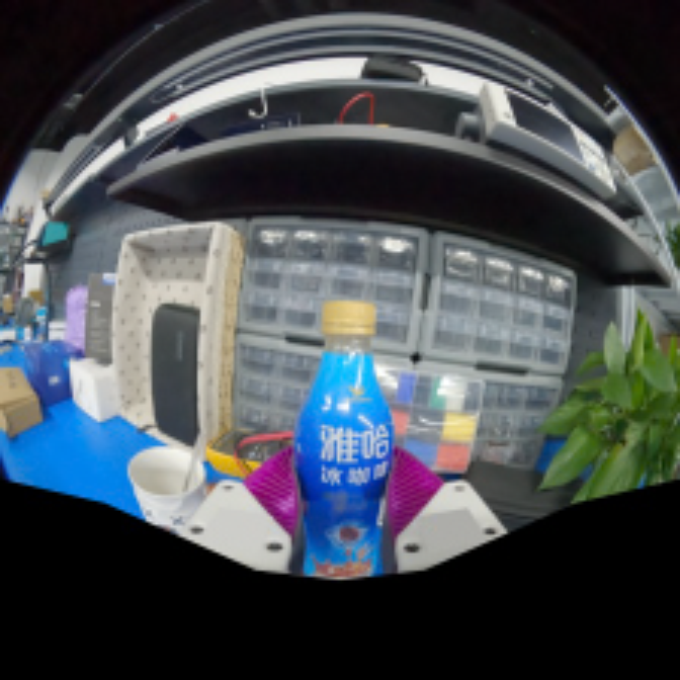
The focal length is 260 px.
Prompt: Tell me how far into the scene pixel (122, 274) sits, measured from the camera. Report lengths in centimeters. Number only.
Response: 34.3

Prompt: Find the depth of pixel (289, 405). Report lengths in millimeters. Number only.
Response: 406

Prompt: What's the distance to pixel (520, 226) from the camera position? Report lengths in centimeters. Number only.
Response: 35.3

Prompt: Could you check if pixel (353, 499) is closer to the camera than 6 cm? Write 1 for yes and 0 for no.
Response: 0

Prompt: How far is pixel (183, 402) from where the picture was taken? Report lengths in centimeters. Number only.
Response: 33.2

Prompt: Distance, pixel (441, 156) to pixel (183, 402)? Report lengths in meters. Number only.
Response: 0.463

